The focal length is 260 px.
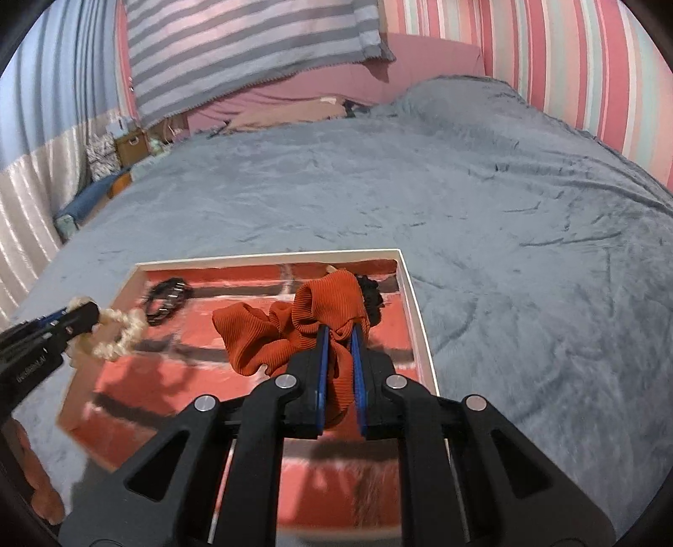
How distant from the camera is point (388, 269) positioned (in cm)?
26.9

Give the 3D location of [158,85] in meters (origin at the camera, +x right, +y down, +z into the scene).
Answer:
(-1.211, -1.238, 1.113)

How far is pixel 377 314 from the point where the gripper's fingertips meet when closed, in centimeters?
10.8

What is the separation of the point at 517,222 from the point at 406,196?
194 millimetres

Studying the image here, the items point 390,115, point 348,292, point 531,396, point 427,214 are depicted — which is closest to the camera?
point 348,292

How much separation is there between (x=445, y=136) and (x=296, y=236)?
66.3cm

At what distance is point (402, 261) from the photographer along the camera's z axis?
0.244m

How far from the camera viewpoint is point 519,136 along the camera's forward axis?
43.7cm

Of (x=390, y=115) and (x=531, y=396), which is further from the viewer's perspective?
(x=390, y=115)

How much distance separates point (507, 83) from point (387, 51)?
73.4cm

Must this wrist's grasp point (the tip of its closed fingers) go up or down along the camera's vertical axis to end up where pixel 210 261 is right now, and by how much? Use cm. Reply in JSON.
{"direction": "up", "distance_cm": 4.3}

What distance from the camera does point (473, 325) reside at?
0.710 ft

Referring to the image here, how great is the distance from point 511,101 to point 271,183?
1.224 m

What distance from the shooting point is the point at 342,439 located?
153 mm

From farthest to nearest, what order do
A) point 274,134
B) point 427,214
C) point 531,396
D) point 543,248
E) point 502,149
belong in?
1. point 274,134
2. point 502,149
3. point 427,214
4. point 543,248
5. point 531,396

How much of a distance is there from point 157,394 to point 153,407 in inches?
0.51

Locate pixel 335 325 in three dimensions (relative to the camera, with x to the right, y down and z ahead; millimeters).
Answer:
(-1, 26, 116)

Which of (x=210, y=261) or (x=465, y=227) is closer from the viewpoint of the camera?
(x=210, y=261)

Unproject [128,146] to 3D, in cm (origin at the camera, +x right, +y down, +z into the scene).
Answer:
(-159.2, -92.5, 134.4)

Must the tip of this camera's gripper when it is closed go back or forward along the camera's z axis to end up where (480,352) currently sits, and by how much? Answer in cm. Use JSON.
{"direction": "forward", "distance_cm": 6.4}

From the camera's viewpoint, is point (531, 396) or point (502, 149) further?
point (502, 149)

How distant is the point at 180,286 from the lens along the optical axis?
262mm

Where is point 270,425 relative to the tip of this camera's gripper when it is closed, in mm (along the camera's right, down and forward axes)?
(-17, 2, -75)

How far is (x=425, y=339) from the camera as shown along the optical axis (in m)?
0.176

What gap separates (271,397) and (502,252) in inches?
12.67

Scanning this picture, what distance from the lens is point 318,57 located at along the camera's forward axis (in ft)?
3.792

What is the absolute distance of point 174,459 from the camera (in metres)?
0.042
